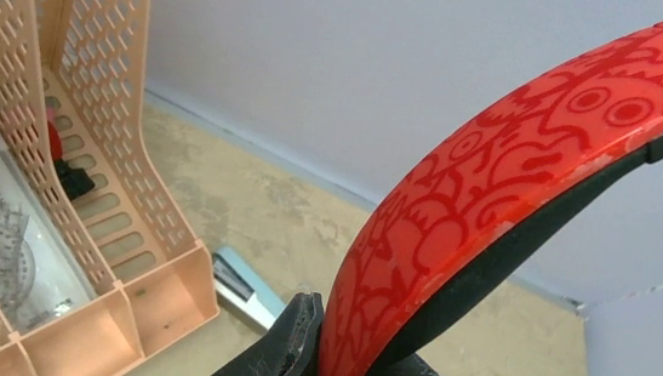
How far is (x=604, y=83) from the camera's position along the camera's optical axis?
7.1cm

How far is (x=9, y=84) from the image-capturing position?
436mm

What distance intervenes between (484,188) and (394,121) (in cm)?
54.7

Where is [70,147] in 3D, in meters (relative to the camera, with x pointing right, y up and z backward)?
(-0.267, 0.041, -0.558)

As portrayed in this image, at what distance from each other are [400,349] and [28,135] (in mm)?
462

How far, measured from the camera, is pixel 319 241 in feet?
2.196

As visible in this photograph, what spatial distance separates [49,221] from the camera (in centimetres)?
47.5

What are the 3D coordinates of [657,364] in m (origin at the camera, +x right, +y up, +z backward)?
(0.518, -0.279, -0.771)

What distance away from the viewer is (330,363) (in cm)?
8.7

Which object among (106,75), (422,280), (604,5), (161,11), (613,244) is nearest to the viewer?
(422,280)

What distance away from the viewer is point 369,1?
48.9 centimetres

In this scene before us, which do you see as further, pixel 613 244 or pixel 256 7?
pixel 613 244

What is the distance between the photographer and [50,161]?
17.22 inches

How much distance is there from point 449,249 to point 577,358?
36.03 inches

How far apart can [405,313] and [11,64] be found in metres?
0.438

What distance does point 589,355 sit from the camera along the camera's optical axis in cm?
86.1

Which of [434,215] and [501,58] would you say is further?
[501,58]

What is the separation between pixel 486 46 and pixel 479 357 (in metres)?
0.449

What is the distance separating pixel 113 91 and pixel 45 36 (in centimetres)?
10.4

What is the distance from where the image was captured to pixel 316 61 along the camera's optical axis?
0.560 metres

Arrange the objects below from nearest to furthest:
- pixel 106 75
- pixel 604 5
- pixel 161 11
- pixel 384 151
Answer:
pixel 604 5 < pixel 106 75 < pixel 161 11 < pixel 384 151

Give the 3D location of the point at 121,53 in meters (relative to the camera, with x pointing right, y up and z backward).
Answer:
(-0.175, 0.112, -0.455)
